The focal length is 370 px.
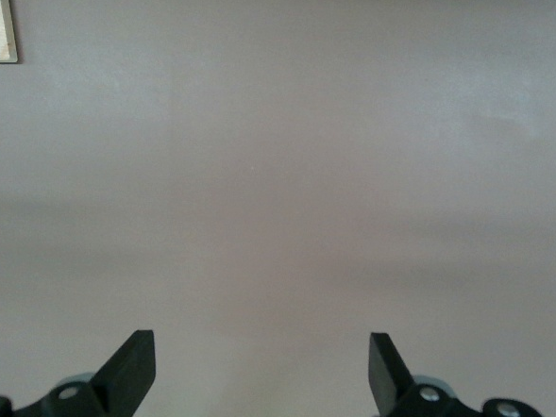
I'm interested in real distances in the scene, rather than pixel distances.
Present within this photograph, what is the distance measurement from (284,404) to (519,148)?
0.599m

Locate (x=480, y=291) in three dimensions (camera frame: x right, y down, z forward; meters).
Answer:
(0.350, 0.143, 0.618)

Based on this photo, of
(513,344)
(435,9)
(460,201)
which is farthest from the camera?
(513,344)

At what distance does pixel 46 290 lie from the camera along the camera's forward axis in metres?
0.624

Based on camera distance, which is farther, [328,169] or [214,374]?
[214,374]

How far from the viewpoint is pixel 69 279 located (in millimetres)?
620

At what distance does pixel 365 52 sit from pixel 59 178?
1.678ft

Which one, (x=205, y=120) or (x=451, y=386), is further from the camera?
(x=451, y=386)

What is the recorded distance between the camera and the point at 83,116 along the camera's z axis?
1.843 ft

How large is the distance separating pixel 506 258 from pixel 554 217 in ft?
0.337

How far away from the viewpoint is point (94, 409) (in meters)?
0.102

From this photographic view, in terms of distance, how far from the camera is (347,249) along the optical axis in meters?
0.604

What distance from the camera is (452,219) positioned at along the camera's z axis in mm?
591

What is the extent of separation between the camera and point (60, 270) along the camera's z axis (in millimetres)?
617

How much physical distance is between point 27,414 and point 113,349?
0.614 m

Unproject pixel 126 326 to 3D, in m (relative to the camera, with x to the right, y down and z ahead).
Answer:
(-0.261, 0.205, 0.638)

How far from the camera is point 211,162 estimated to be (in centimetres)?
57.5

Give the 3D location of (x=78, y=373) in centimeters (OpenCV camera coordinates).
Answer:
(-35.5, 29.4, 65.8)

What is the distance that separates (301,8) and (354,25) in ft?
0.267

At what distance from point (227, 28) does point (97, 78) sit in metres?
0.207

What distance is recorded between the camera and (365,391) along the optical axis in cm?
66.3

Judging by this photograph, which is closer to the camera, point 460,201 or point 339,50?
point 339,50

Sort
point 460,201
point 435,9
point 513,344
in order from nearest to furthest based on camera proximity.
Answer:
point 435,9 → point 460,201 → point 513,344
